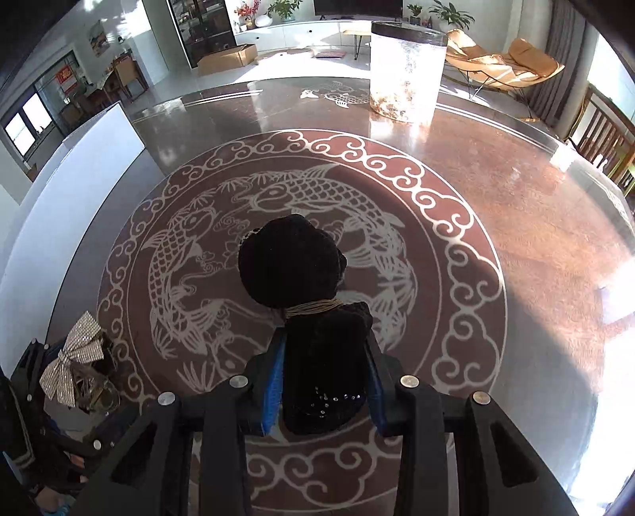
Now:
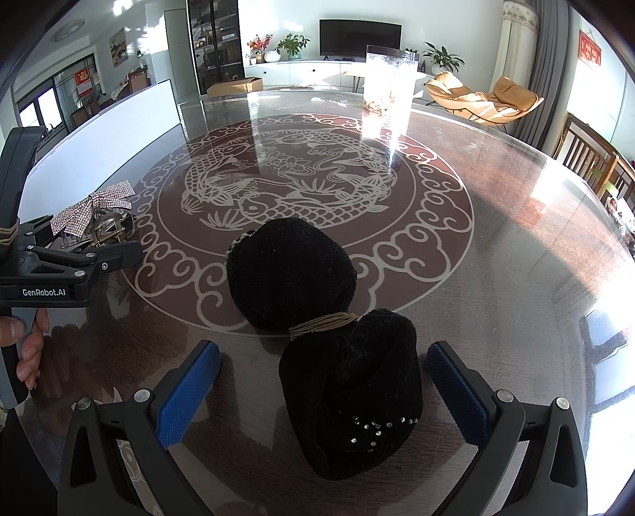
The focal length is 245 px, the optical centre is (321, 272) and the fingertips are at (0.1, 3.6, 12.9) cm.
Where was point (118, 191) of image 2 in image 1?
[84, 334]
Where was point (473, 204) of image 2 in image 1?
[508, 322]
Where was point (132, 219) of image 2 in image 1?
[109, 350]
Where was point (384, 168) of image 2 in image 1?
[401, 267]
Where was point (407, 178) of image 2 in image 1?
[432, 288]
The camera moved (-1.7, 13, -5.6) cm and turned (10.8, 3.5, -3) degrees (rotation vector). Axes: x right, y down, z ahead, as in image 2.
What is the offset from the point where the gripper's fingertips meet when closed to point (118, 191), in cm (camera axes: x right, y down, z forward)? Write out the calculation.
In image 1: (84, 334)
Lens distortion: too large to triangulate
Estimated depth ≈ 15.2 cm
Right of the camera ≈ -18.1 cm
Down from the camera ≈ -7.2 cm
Offset = (right, down, depth) − fingertips = (-18.1, -7.2, 15.2) − (0.1, 3.6, 12.9) = (-18.2, -10.8, 2.3) cm
Would the fingertips close on that exact spot? no
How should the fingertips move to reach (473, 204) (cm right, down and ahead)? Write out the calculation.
In image 1: (508, 322)
Lens distortion: too large to triangulate
Estimated depth ≈ 18.8 cm
Right of the camera ≈ 14.0 cm
Down from the camera ≈ -6.2 cm
Offset = (right, down, depth) − fingertips = (14.0, -6.2, 18.8) − (0.1, 3.6, 12.9) = (13.9, -9.8, 5.9) cm
Would the fingertips close on that exact spot? no
